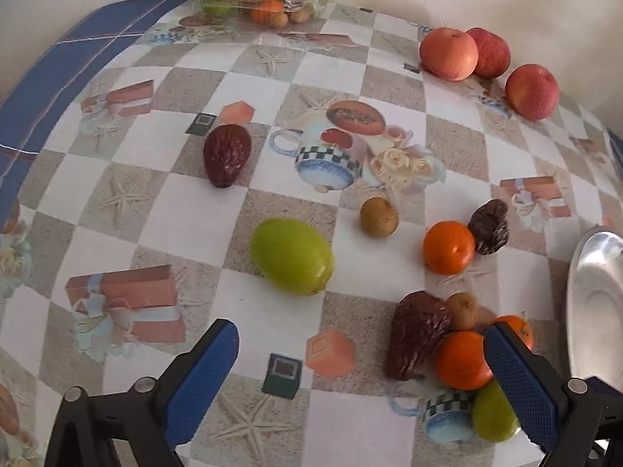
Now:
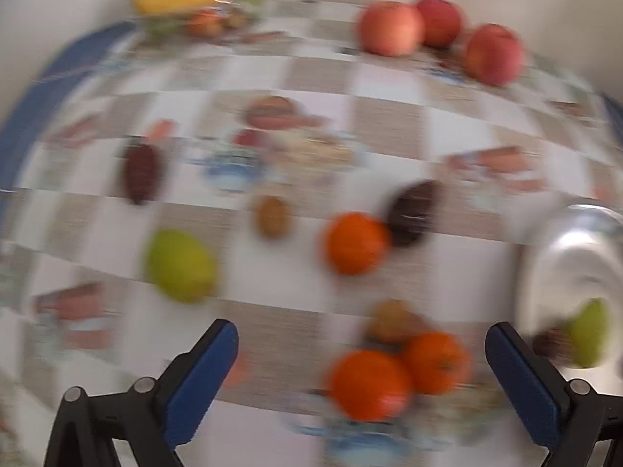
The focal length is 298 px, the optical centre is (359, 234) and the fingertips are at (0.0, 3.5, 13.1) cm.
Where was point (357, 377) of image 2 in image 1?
[456, 363]
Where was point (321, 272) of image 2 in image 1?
[420, 271]
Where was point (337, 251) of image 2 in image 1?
[442, 254]
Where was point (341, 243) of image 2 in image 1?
[447, 247]
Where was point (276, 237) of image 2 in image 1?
[378, 236]
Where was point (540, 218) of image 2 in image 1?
[574, 240]
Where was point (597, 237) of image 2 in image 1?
[609, 259]
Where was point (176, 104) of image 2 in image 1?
[251, 89]
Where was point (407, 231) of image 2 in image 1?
[497, 242]
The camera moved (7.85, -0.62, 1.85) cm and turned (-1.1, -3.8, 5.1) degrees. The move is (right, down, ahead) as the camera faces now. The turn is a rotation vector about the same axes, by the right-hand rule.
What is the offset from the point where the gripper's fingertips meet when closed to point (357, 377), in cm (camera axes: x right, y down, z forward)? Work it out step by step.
Match in image 1: (456, 363)
Lens distortion: too large to triangulate
Depth ~ 12.7 cm
Right of the camera ~ -0.1 cm
Down from the camera ~ 6.7 cm
Offset = (right, down, depth) - fingertips = (-0.1, 6.7, 12.7) - (0.0, 3.5, 13.1) = (-0.1, 3.2, -0.4) cm
Between the fingers? no
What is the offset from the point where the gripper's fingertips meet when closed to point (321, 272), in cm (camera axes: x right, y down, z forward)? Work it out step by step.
Match in image 1: (420, 271)
Lens distortion: small
With the camera's turn undone = (420, 271) rotated by (1.1, 3.8, -5.1) degrees = (444, 259)
Parallax in x = 444 - 321 = 123 px
Pixels from centre = 444 - 359 = 85 px
Depth = (focal length * move right - pixels from centre * move ahead) / parallax = (298 * 7.85 - 85 * 1.85) / 123 = (2339.3 - 157.25) / 123 = 2182.05 / 123 = 17.7 cm
Right of the camera = (x - centre x) * depth / focal length = (321 - 359) * 17.7 / 298 = -2.3 cm
Down from the camera = (y - centre y) * depth / focal length = (272 - 234) * 17.7 / 298 = 2.3 cm
Offset = (right, down, depth) - fingertips = (-2.3, 2.3, 17.7) - (0.0, 3.5, 13.1) = (-2.3, -1.2, 4.6) cm
Between the fingers? no
